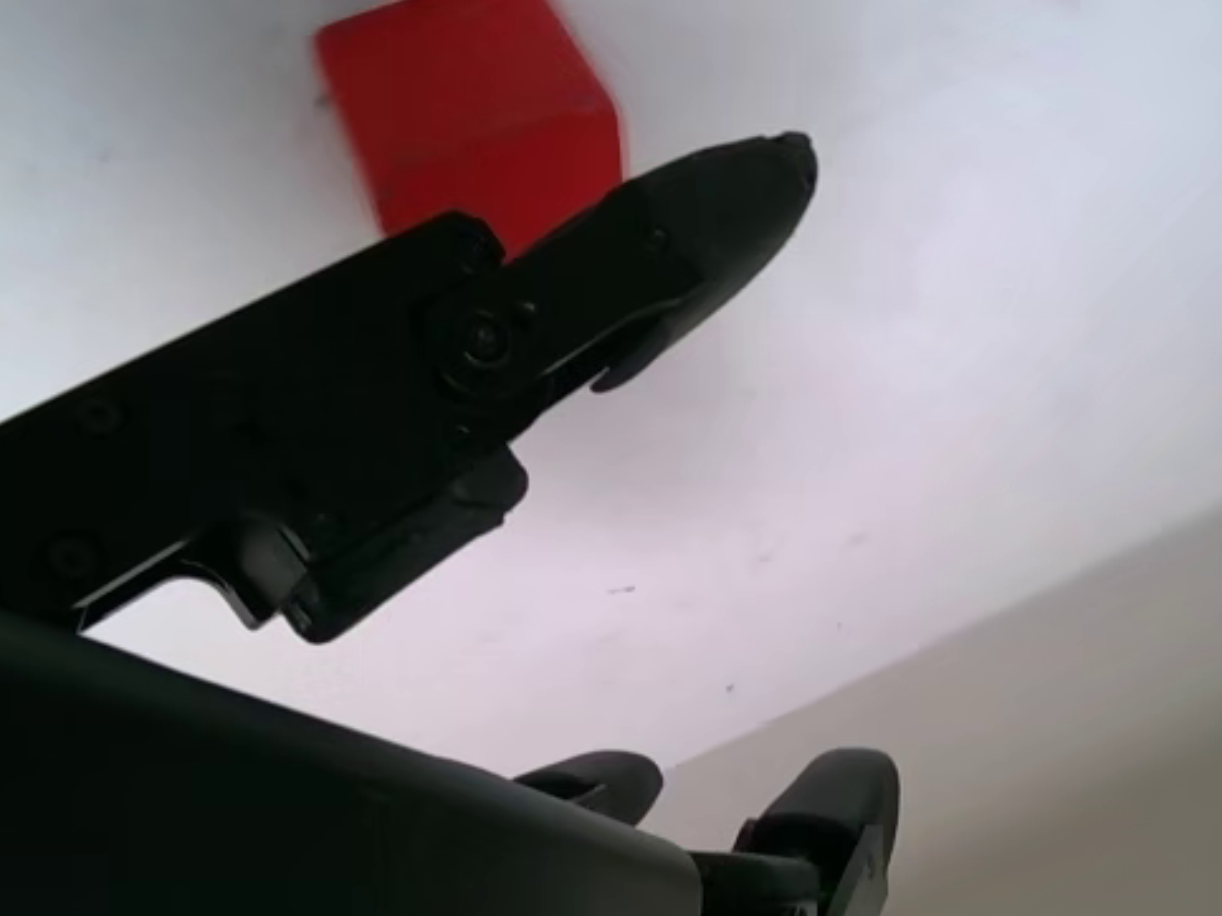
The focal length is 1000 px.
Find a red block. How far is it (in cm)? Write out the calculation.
Position in the image: (461, 99)
Opposite edges: (357, 165), (593, 68)
Size in the image = sqrt((593 - 357)^2 + (165 - 68)^2) = 255 px
Real size ≈ 4.7 cm
Distance from the camera = focal length * real size / size in the image = 1000 * 4.7 / 255 = 18.4 cm
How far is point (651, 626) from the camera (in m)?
0.426
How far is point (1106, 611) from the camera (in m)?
0.556
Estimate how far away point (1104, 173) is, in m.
0.290
